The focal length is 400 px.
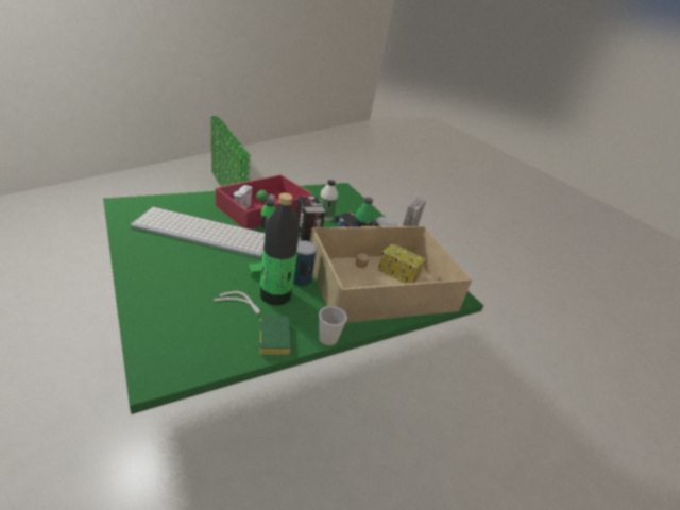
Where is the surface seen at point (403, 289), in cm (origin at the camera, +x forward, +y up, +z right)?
(108.2, -9.3, 17.1)

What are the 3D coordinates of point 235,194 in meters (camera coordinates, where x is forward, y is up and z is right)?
(1.424, 0.213, -0.372)

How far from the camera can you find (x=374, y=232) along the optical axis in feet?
4.331

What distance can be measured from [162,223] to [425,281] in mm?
883

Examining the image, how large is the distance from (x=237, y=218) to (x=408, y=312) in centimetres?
67.9

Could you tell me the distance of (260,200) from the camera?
1.539 metres

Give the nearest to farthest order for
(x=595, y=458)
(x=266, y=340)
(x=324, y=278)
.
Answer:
1. (x=266, y=340)
2. (x=324, y=278)
3. (x=595, y=458)

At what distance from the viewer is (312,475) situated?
5.148ft

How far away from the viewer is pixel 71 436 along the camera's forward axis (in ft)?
5.050

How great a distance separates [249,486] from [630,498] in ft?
5.269

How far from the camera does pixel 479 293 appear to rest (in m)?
2.786

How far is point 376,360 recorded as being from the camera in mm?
2117

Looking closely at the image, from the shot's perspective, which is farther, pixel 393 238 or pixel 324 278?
pixel 393 238

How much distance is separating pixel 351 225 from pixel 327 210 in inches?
9.24

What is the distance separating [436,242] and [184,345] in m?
0.811

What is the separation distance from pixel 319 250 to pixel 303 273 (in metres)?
0.085

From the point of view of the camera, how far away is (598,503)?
1.672 meters

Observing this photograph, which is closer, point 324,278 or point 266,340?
point 266,340

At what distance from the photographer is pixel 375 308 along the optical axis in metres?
1.092

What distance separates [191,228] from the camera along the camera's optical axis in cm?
130.9

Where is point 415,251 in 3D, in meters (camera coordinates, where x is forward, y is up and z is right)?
(1.425, 0.013, 0.270)

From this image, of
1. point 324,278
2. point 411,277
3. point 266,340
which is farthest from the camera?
point 411,277

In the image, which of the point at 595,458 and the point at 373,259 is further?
the point at 595,458
